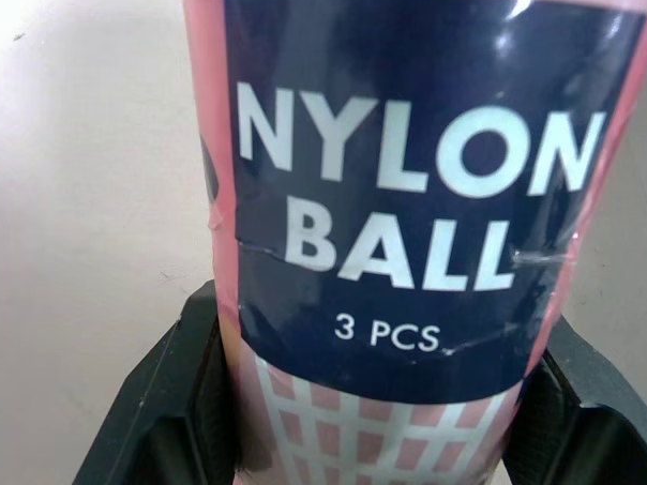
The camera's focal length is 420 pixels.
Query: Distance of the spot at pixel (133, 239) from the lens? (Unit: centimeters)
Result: 13.4 cm
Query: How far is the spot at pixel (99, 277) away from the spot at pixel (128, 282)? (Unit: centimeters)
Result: 0.9 cm
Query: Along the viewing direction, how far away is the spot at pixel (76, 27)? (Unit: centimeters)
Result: 16.5 cm
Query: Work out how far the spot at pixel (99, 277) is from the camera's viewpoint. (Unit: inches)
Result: 5.1 in
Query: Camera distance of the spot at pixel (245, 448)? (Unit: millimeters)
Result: 71 mm
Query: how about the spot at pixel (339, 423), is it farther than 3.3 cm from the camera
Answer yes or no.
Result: yes
